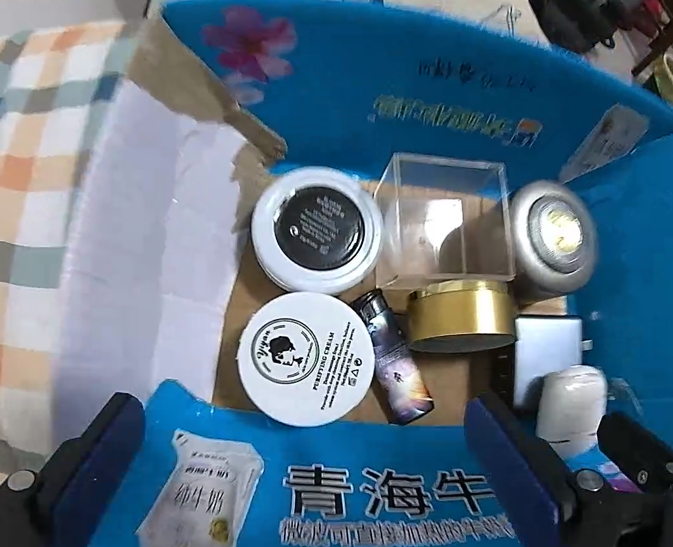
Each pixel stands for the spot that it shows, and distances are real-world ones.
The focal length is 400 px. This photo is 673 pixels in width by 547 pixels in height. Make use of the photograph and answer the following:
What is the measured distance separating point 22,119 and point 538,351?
413 mm

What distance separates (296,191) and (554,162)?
17.2 centimetres

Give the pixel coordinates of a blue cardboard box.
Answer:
[443, 98]

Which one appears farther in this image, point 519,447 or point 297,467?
point 297,467

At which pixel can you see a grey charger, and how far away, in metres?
(547, 351), 0.210 metres

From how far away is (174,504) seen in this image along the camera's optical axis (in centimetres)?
14.0

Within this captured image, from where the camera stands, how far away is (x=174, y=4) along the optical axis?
14.7cm

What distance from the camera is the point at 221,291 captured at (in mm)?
222

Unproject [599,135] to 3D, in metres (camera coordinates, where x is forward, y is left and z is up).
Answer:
(0.204, -0.171, 0.088)

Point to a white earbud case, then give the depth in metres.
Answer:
[570, 400], 0.184 metres

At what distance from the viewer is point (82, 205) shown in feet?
0.412

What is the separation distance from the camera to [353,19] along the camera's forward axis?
0.162 m

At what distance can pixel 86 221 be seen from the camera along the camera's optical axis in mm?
127

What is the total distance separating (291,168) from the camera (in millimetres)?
242

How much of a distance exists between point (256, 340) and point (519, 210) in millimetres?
155

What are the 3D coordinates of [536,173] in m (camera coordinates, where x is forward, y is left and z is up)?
(0.241, -0.137, 0.067)

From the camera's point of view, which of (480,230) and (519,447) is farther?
(480,230)

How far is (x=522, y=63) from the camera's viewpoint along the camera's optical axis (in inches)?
6.87

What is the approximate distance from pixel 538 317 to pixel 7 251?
0.358 metres

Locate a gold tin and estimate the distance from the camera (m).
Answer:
(459, 316), 0.188 m

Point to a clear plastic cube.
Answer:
(446, 221)

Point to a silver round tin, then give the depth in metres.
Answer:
(554, 234), 0.199 metres

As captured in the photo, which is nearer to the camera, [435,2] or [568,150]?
[568,150]
